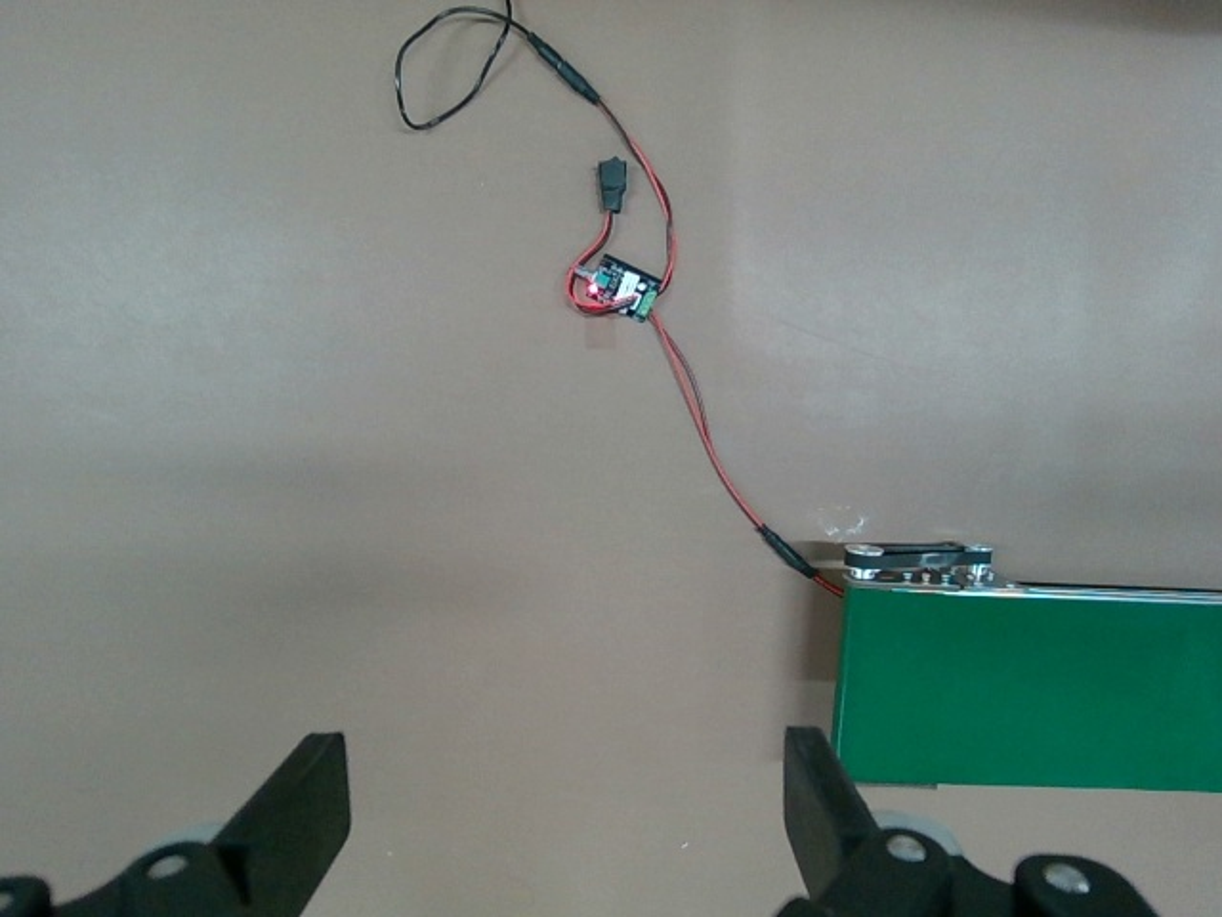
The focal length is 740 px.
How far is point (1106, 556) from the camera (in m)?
0.607
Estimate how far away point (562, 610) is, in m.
0.601
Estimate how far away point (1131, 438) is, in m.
0.594
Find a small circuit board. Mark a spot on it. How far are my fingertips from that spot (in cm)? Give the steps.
Where the fingertips would meet: pixel (570, 746), depth ≈ 16.4 cm
Small circuit board: pixel (617, 281), depth ≈ 55.9 cm
Ahead = object depth − fingertip depth = 55.9 − 16.4 = 39.5 cm
Right of the fingertips ≈ 1.1 cm
Down from the fingertips ≈ -20.2 cm
Straight-line distance = √(ahead² + right² + down²) = √(39.5² + 1.1² + (-20.2)²) = 44.4 cm
